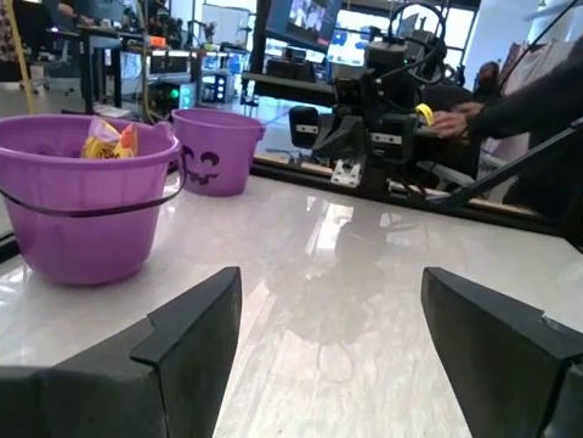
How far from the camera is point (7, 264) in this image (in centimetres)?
38.7

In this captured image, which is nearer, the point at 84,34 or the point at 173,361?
the point at 173,361

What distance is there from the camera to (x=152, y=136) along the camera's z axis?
1.367ft

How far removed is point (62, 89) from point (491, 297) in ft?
15.659

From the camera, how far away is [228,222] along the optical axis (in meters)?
0.550

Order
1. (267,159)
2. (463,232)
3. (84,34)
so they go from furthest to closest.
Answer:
(84,34) > (267,159) > (463,232)

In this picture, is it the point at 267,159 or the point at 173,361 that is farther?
the point at 267,159

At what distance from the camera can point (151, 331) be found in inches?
2.78

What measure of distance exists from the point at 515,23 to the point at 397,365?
498.8cm

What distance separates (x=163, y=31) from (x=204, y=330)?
15.607 feet

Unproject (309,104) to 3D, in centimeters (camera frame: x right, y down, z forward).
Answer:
(6.3, -41.0, 140.8)

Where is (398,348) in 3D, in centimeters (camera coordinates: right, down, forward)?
(9.8, 11.8, 35.6)

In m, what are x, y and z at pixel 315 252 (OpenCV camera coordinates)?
(0.031, 0.043, 0.505)

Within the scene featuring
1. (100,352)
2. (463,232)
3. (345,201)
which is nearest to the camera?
(100,352)

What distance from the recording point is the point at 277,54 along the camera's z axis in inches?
52.98

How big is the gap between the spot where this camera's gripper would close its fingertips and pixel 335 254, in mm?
400

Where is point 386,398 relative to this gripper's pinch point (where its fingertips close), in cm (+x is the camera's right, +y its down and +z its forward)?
(6.2, 11.8, 19.1)

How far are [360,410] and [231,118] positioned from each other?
55.3cm

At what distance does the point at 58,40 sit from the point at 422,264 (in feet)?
14.720

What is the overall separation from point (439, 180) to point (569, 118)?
0.259m

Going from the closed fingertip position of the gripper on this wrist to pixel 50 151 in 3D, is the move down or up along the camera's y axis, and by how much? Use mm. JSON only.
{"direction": "up", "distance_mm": 90}

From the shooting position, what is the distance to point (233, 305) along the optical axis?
9.6 cm

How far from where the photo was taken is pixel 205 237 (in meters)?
0.498

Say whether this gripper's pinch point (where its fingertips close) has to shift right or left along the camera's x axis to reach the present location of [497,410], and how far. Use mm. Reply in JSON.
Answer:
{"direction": "right", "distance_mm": 28}

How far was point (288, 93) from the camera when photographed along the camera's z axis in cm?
137.9

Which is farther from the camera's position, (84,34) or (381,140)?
(84,34)

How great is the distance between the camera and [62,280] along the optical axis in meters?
0.360
